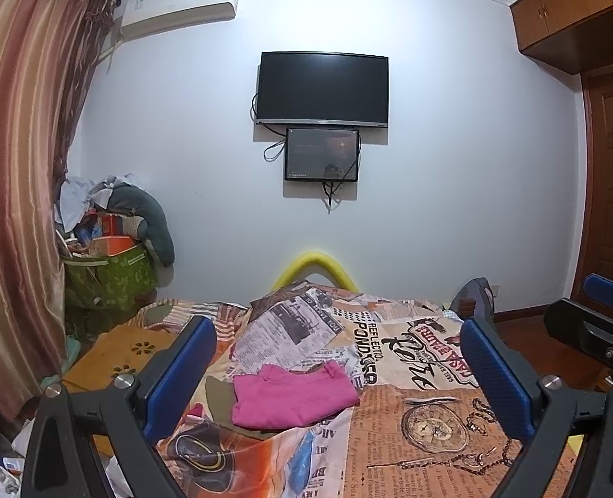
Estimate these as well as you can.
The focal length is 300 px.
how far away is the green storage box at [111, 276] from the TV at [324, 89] about 1.48 metres
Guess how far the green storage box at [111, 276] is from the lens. about 1.26 metres
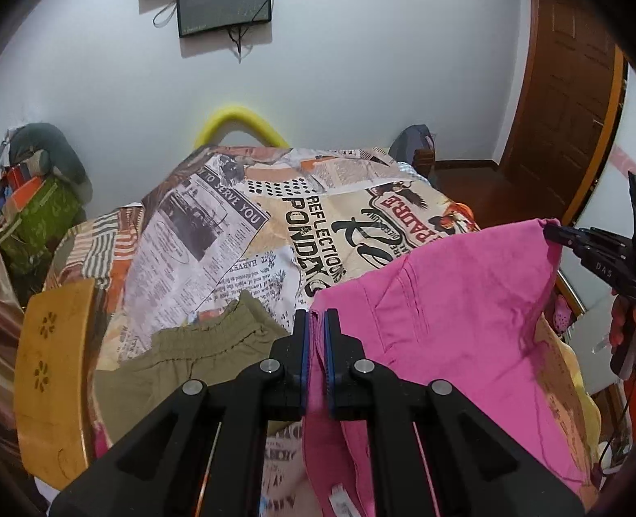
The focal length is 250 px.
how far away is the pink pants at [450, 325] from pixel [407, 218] about 0.33 metres
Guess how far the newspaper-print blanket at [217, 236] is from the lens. about 0.40 metres
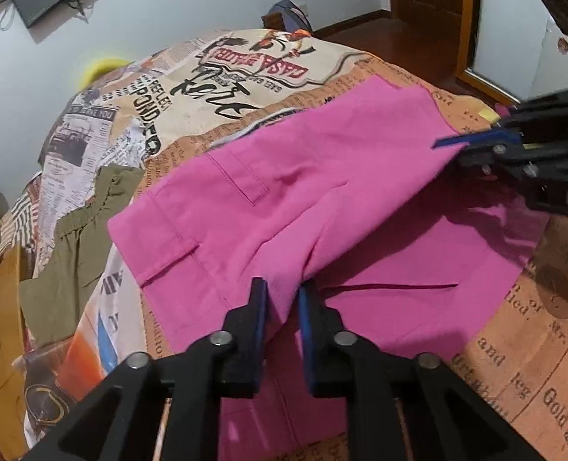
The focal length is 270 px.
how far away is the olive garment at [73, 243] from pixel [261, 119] about 0.34 metres
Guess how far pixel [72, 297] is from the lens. about 0.28 metres
